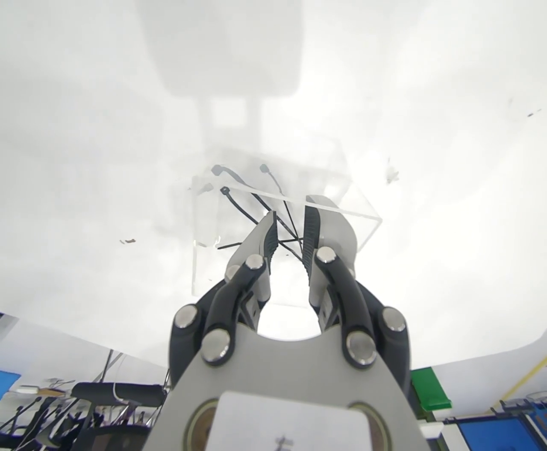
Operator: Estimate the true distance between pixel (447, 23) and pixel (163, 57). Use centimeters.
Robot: Just about 13.0 cm.
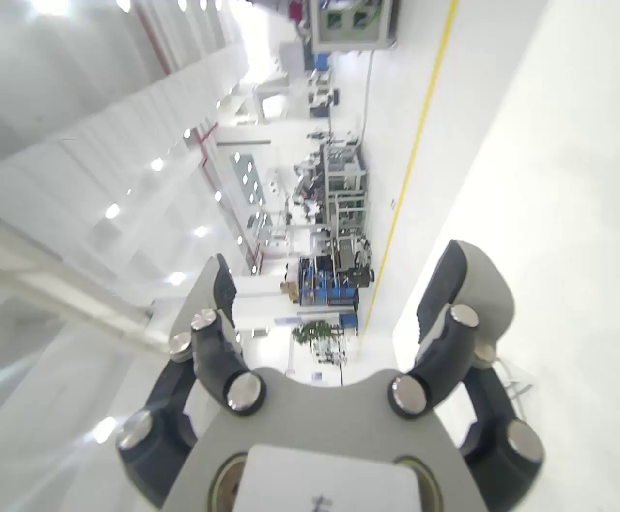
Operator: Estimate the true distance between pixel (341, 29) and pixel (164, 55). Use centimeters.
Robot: Just about 340.6 cm.
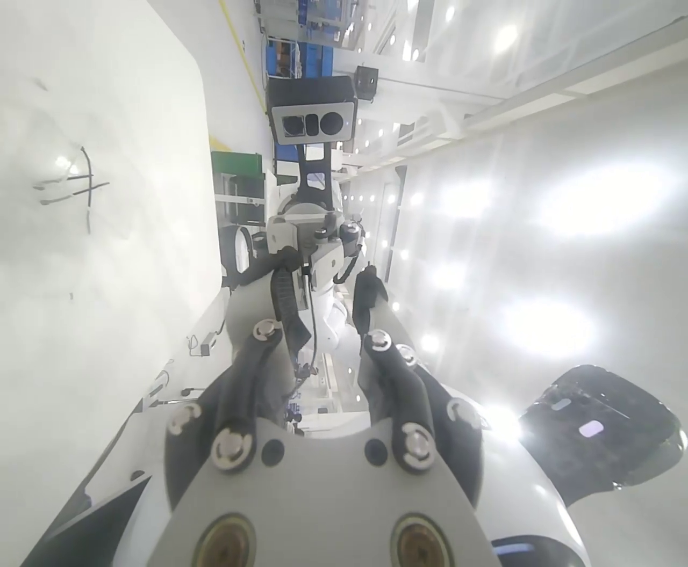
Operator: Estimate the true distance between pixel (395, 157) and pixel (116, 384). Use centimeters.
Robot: Just about 663.9 cm.
